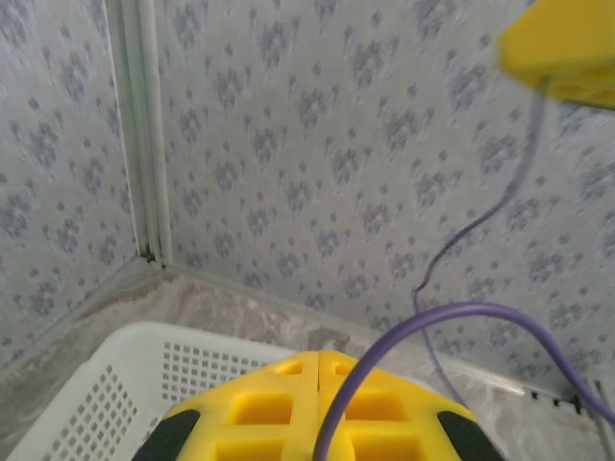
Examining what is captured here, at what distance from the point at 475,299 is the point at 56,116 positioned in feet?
1.940

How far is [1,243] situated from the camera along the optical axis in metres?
0.408

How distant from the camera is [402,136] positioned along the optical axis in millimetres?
462

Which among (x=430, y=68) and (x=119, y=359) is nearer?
(x=119, y=359)

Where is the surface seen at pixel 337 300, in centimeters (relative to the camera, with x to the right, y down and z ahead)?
(4.3, 11.5, 62.8)

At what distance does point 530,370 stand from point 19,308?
71.8cm

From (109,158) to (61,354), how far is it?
26.5 centimetres

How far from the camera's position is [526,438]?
464mm

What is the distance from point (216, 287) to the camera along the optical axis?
1.971 feet

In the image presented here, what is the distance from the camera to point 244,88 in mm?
490

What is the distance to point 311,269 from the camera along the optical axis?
2.004 ft

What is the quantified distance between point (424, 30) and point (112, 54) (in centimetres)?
38.4

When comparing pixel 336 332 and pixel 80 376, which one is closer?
pixel 80 376

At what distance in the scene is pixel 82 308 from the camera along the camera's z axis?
524mm

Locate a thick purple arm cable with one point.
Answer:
[430, 317]

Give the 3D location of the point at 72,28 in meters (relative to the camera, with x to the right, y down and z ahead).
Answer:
(-0.267, -0.226, 0.416)

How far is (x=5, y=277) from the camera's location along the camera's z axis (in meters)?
0.425

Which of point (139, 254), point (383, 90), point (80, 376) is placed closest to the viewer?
point (80, 376)
